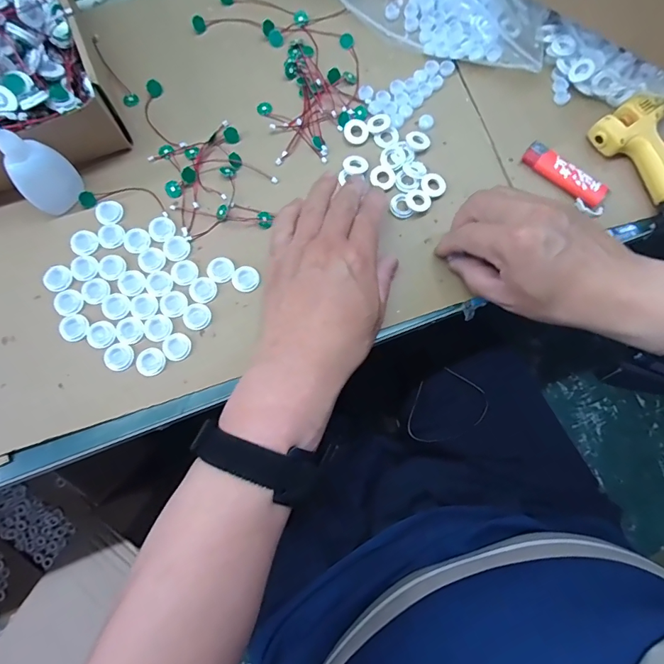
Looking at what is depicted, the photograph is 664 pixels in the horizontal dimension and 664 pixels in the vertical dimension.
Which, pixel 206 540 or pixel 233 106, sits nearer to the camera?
pixel 206 540

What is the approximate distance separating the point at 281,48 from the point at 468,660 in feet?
1.831

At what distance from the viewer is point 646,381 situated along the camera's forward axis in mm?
328

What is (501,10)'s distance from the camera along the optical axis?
1.350ft

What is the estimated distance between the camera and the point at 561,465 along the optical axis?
0.509 meters

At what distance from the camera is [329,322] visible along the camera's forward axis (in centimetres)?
28.9

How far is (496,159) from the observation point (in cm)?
40.2

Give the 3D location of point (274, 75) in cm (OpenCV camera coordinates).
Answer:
(-5.7, -25.4, 42.1)

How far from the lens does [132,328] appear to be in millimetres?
357

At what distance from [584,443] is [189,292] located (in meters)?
1.056

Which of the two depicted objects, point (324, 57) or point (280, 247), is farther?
point (324, 57)

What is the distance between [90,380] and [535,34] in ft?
1.747

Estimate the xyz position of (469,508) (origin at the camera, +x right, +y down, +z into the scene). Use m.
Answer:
(0.138, 0.178, 0.422)

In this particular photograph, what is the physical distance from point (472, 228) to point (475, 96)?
0.180 metres

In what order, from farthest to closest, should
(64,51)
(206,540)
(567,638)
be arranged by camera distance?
(64,51) → (567,638) → (206,540)

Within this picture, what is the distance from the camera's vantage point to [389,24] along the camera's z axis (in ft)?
1.434

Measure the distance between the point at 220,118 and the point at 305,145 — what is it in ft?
0.285

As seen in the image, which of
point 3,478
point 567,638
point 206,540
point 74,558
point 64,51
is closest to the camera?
point 206,540

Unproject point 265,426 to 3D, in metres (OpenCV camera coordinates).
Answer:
(-0.041, 0.059, 0.263)

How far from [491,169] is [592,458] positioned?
925mm

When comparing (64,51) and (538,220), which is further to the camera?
(64,51)

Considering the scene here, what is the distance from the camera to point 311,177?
1.298 feet

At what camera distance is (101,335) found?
354 millimetres
